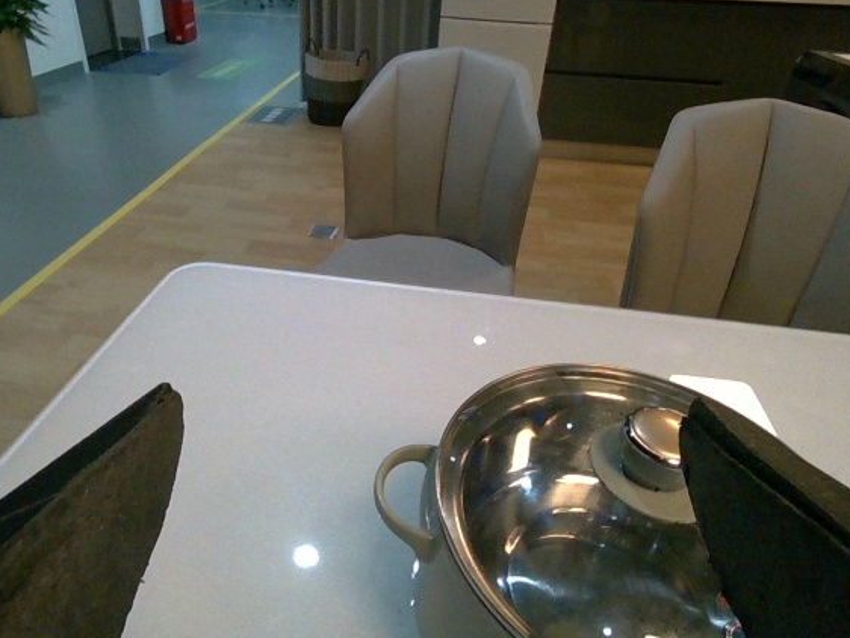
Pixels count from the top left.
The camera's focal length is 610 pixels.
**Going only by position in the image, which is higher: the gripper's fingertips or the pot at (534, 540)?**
The gripper's fingertips are higher in the image.

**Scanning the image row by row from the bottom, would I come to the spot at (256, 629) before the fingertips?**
Yes.

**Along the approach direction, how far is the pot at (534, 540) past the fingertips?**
0.203m or so.

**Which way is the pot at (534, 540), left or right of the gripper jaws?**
Going by the photo, right.

